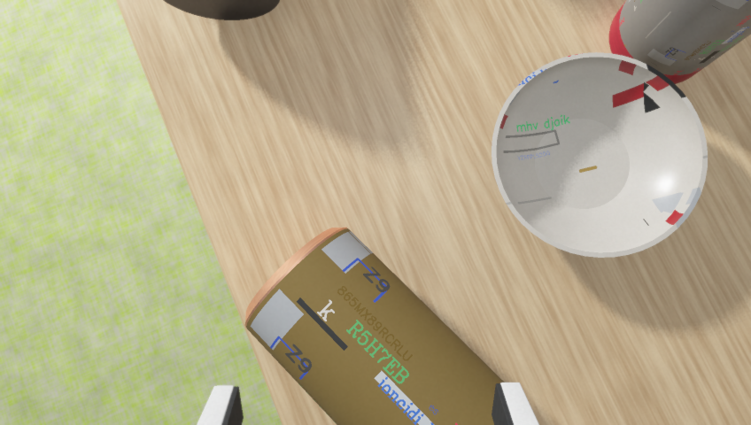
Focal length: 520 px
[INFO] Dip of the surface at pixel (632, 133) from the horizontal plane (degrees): 32
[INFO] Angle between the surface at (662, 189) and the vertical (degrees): 49
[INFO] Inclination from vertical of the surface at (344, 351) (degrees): 86
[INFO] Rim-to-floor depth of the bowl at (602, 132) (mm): 24
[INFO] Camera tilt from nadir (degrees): 8
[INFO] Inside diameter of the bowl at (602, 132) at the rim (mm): 96
